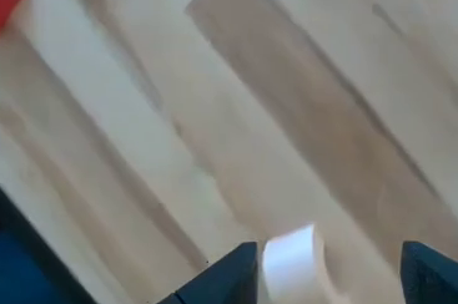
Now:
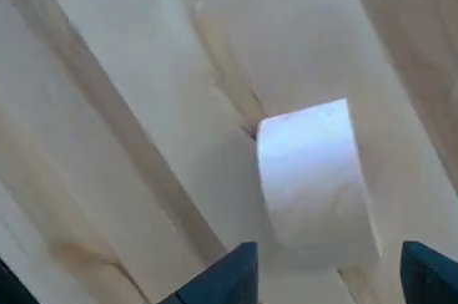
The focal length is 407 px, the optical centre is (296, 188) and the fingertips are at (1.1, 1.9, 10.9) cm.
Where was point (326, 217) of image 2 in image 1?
[304, 299]
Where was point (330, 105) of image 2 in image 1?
[304, 227]
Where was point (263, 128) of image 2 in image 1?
[266, 248]
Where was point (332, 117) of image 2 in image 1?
[306, 235]
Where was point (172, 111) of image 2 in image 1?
[215, 238]
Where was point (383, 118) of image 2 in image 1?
[339, 231]
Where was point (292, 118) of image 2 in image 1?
[284, 238]
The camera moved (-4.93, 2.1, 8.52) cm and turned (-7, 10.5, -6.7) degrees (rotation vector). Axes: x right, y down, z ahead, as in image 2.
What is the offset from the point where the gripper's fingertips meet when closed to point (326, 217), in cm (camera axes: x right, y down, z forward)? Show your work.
Same point in image 1: (304, 299)
Lens distortion: small
With the camera's turn undone = (304, 299) rotated by (7, -10.5, 6.7) degrees = (220, 244)
Shift in x = 220 - 326 = -106 px
Pixels from centre = 220 - 296 = -76 px
Depth = (focal length × move right - pixels from centre × move ahead) / shift = (407 × (-4.93) - (-76) × 8.52) / (-106) = (-2006.51 - (-647.52)) / (-106) = -1358.99 / (-106) = 12.8 cm
Right of the camera = (x - centre x) × depth / focal length = (326 - 296) × 12.8 / 407 = 0.9 cm
Down from the camera = (y - centre y) × depth / focal length = (217 - 188) × 12.8 / 407 = 0.9 cm
Offset = (right, down, depth) - fingertips = (0.9, 0.9, 12.8) - (1.1, 1.9, 10.9) = (-0.2, -1.0, 1.9) cm
Between the fingers? no
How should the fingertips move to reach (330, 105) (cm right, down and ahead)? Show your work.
Same point in image 1: (304, 227)
Lens distortion: small
With the camera's turn undone = (304, 227) rotated by (7, -10.5, 6.7) degrees = (227, 174)
Shift in x = 227 - 330 = -103 px
Pixels from centre = 227 - 296 = -69 px
Depth = (focal length × move right - pixels from centre × move ahead) / shift = (407 × (-4.93) - (-69) × 8.52) / (-103) = (-2006.51 - (-587.88)) / (-103) = -1418.63 / (-103) = 13.8 cm
Right of the camera = (x - centre x) × depth / focal length = (330 - 296) × 13.8 / 407 = 1.2 cm
Down from the camera = (y - centre y) × depth / focal length = (105 - 188) × 13.8 / 407 = -2.8 cm
Offset = (right, down, depth) - fingertips = (1.2, -2.8, 13.8) - (1.1, 1.9, 10.9) = (0.1, -4.7, 2.9) cm
Between the fingers? no
